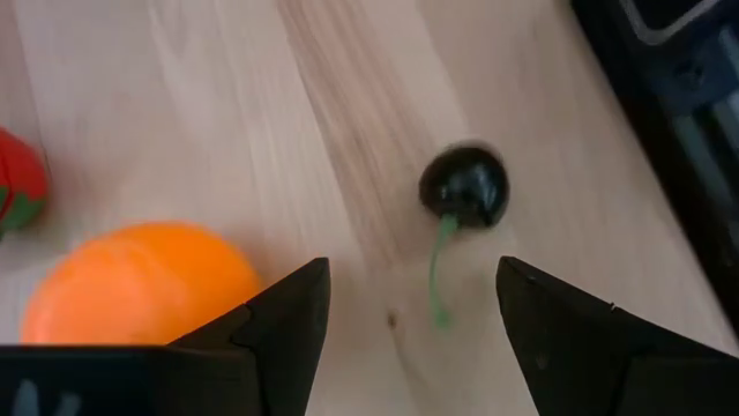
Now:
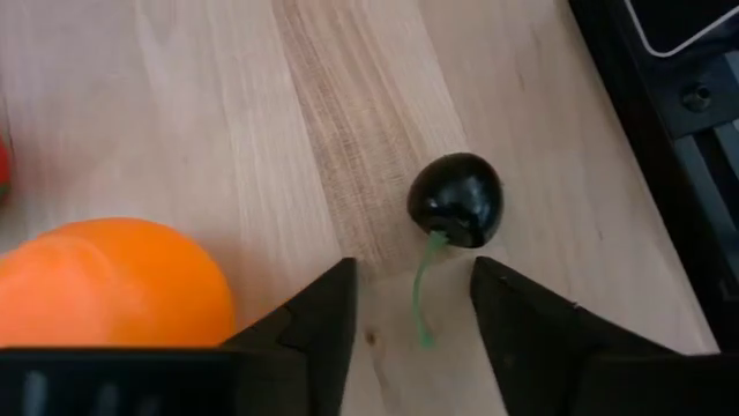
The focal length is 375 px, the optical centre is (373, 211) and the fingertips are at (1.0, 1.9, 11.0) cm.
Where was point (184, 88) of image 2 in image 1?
[204, 99]
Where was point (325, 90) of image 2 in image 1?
[335, 92]
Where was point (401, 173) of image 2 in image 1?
[410, 164]
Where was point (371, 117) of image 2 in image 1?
[379, 114]
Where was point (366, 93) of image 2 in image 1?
[373, 92]
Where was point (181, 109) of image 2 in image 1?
[204, 118]
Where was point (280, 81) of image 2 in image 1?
[292, 86]
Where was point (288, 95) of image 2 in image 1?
[300, 98]
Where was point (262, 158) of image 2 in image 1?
[280, 159]
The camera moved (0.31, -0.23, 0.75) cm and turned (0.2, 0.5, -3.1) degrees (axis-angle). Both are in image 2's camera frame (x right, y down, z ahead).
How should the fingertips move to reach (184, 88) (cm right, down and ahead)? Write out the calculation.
Match in image 1: (204, 99)
Lens distortion: small
With the camera's turn undone = (204, 99) rotated by (-0.2, -0.5, 3.1) degrees = (207, 91)
Shift in x = 207 − 184 = 23 px
Pixels from centre = 207 − 373 = -166 px
Depth = (focal length × move right − pixels from centre × move ahead) / shift = (375 × 0.31 − (-166) × 0.75) / 23 = (116.25 − (-124.5)) / 23 = 240.75 / 23 = 10.5 cm
Right of the camera = (x − centre x) × depth / focal length = (184 − 373) × 10.5 / 375 = -5.3 cm
Down from the camera = (y − centre y) × depth / focal length = (88 − 211) × 10.5 / 375 = -3.4 cm
Offset = (right, down, depth) − fingertips = (-5.3, -3.4, 10.5) − (1.0, 1.9, 11.0) = (-6.3, -5.3, -0.5) cm
Between the fingers? no
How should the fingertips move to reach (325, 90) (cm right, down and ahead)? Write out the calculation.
Match in image 1: (335, 92)
Lens distortion: small, but the shift is too small to rely on once the turn is undone
Depth by eye ≈ 10.8 cm
Right of the camera = (x − centre x) × depth / focal length = (325 − 373) × 10.8 / 375 = -1.4 cm
Down from the camera = (y − centre y) × depth / focal length = (90 − 211) × 10.8 / 375 = -3.5 cm
Offset = (right, down, depth) − fingertips = (-1.4, -3.5, 10.8) − (1.0, 1.9, 11.0) = (-2.4, -5.4, -0.2) cm
Between the fingers? no
